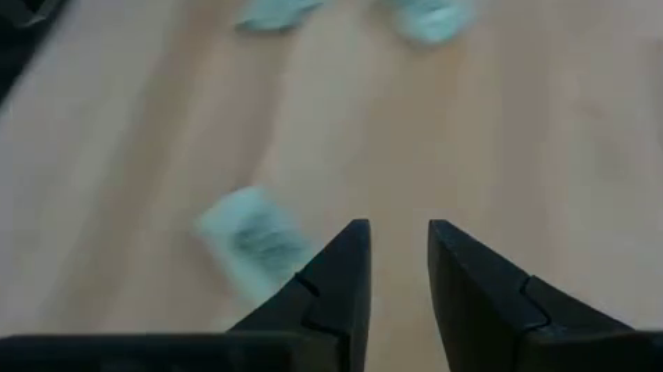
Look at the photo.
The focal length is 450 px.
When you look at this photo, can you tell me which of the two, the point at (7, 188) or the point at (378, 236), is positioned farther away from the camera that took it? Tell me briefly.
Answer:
The point at (7, 188) is more distant.
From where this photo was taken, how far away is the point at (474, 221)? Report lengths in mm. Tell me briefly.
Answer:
It's about 182mm away.
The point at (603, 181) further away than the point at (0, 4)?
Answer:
No
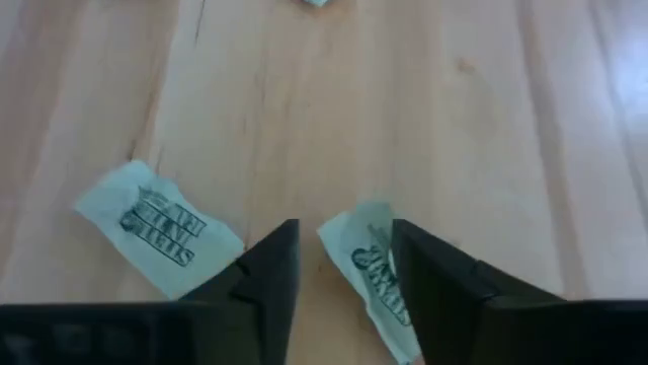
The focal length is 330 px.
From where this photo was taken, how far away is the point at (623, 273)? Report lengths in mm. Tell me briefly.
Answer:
It's about 139mm away.
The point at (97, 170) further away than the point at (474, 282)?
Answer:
Yes
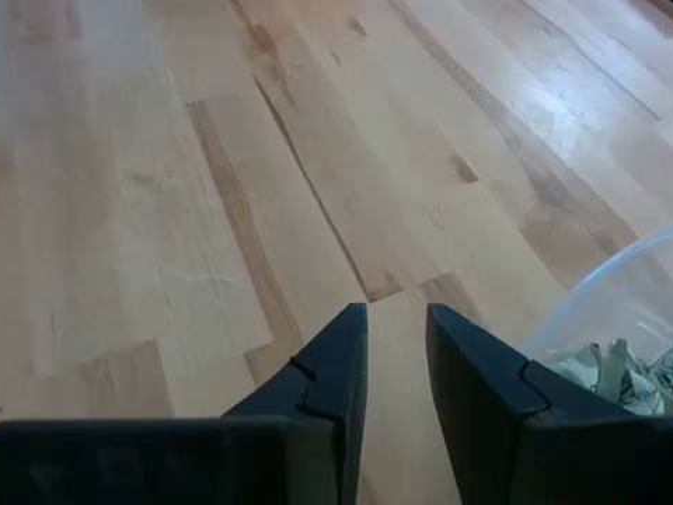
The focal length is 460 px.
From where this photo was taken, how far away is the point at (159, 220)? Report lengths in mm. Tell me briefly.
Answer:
It's about 220mm away.
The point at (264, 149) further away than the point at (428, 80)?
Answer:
No
